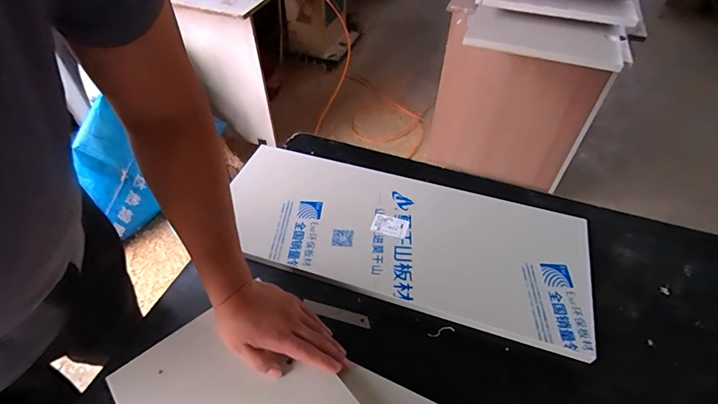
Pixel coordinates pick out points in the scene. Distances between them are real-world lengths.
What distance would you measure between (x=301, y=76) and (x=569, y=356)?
2076mm

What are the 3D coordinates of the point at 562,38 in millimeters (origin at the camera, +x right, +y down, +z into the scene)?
(528, -423, 1004)

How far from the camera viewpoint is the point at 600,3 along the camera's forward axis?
3.292ft

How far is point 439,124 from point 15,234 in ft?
5.03

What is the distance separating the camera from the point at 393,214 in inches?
26.49

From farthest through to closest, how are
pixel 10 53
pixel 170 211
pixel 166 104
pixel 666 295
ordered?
1. pixel 666 295
2. pixel 170 211
3. pixel 166 104
4. pixel 10 53

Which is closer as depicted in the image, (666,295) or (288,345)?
(288,345)

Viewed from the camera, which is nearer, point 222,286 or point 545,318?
point 222,286

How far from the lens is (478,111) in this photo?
59.48 inches

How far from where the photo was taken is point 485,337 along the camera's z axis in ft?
1.77

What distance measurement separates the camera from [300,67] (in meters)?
2.27

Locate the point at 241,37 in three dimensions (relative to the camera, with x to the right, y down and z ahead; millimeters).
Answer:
(-415, -584, 1374)

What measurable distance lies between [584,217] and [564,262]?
10.8 centimetres

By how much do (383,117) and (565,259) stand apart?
5.308ft

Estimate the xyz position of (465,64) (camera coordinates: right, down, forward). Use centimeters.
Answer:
(37.6, -48.6, 136.9)

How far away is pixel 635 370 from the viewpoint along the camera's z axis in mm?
511

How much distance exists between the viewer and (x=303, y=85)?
2239mm

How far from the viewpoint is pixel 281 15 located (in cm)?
209.7

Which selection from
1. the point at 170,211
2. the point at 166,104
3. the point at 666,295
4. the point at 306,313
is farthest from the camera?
the point at 666,295

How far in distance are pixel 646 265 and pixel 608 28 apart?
0.72 m

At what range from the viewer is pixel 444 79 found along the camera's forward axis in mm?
1471

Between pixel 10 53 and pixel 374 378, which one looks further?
pixel 374 378

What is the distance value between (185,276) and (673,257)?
780 mm
